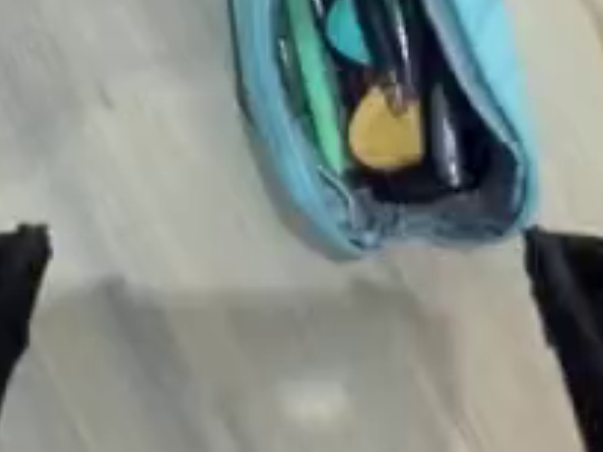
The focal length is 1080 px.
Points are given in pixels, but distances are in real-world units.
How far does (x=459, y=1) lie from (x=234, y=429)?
0.20m

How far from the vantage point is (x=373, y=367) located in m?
0.48

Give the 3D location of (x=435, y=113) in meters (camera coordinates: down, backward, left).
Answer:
(-0.046, -0.440, -0.055)

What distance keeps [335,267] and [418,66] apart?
9.6 centimetres

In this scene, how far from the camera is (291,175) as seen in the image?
1.432 ft

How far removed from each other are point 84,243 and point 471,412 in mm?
184

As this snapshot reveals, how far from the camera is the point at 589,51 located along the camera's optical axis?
48.9 cm

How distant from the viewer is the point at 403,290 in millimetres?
478

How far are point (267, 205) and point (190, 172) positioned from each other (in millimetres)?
36

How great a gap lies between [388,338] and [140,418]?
0.11 m

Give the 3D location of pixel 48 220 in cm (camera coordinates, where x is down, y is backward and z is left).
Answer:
(-0.3, -45.0, 10.5)

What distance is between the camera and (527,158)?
391 mm

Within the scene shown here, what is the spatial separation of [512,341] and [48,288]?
0.668 ft

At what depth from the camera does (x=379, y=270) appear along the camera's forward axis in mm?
475

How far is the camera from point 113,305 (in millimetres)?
456

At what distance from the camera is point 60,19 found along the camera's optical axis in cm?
44.8

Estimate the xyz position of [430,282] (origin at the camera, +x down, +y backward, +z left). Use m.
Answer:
(0.024, -0.480, -0.056)

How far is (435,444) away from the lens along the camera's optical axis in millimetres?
482
